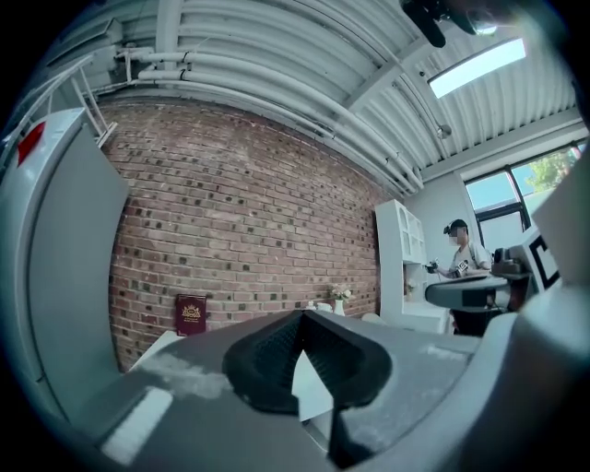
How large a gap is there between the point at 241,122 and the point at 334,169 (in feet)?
3.21

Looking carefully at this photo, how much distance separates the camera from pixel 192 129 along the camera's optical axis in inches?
28.90

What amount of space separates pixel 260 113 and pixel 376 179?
168.4 centimetres

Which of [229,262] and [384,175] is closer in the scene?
[229,262]

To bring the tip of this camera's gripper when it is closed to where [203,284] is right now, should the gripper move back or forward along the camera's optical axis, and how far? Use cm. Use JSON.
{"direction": "forward", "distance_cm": 53.9}

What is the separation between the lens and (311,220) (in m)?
1.06

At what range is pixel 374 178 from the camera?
5.685 feet

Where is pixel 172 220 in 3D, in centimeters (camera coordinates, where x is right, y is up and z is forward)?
(-70.1, 9.5, 62.5)

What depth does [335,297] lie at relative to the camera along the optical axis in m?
0.91

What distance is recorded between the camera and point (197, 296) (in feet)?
1.98

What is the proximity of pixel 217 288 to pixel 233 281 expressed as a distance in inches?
3.90

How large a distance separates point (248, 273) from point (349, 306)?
0.88 metres

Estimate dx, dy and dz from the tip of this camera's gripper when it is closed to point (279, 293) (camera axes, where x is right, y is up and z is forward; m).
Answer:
(-0.120, -0.300, 0.728)

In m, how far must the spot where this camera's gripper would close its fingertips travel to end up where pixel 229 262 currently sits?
0.75

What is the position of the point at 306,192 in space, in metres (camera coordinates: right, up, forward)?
(0.072, 0.370, 1.093)

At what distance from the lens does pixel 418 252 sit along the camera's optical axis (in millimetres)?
1386

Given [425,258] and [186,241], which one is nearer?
[186,241]

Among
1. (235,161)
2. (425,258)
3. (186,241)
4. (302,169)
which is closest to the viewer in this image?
(186,241)

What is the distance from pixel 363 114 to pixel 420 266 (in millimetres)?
1910

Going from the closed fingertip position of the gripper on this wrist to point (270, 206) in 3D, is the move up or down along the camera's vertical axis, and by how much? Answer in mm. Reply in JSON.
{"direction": "up", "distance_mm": 263}

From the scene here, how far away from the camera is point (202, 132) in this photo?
30.35 inches

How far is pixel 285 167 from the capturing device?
1.04 m

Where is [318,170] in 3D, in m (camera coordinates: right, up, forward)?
(0.195, 0.633, 1.215)

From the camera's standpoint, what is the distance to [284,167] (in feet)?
3.42

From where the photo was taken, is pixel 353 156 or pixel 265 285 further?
pixel 353 156

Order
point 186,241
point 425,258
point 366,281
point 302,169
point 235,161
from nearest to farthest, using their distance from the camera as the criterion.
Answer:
point 186,241 → point 235,161 → point 302,169 → point 366,281 → point 425,258

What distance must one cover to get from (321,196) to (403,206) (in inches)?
37.88
